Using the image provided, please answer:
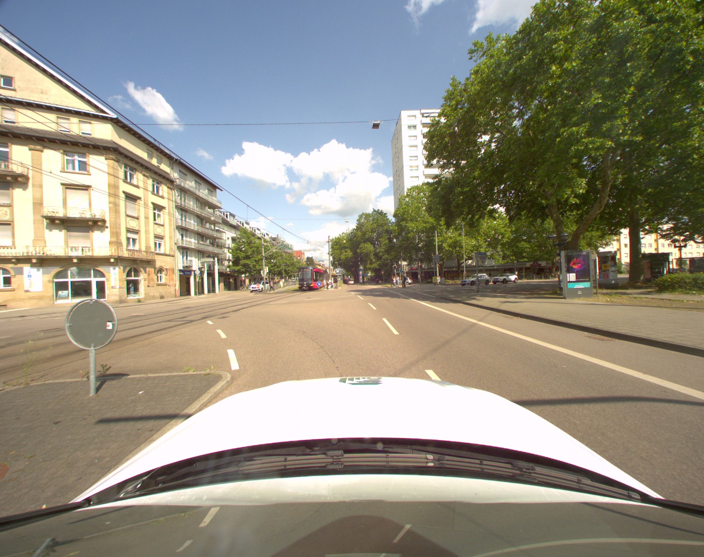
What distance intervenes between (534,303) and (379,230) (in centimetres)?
6427

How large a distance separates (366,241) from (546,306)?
67998 millimetres

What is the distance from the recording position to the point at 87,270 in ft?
83.9

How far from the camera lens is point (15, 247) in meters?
23.3

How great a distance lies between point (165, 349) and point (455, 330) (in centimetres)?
770

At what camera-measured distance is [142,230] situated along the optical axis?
2998 centimetres

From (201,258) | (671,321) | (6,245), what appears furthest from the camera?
(201,258)

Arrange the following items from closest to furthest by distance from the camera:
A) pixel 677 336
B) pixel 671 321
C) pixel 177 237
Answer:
1. pixel 677 336
2. pixel 671 321
3. pixel 177 237

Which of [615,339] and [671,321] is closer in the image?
[615,339]

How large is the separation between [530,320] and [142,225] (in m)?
37.7

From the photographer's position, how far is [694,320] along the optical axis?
7054 millimetres

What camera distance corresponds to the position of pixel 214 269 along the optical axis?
46984 mm

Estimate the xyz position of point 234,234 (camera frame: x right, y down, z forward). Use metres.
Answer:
(-30.31, -10.48, 65.17)

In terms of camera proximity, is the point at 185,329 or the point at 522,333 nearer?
the point at 522,333

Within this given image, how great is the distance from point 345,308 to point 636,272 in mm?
24065

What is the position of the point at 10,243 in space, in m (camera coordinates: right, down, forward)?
(-30.73, -2.94, 23.38)

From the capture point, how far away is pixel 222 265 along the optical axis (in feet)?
191

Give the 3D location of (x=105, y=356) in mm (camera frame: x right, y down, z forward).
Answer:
(-5616, 1762, 5887)

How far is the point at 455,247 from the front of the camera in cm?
5222

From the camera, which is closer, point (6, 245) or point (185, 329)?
point (185, 329)

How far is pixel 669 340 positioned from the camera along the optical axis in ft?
18.1

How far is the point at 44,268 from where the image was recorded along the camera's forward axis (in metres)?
24.1

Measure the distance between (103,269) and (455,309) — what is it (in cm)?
3257
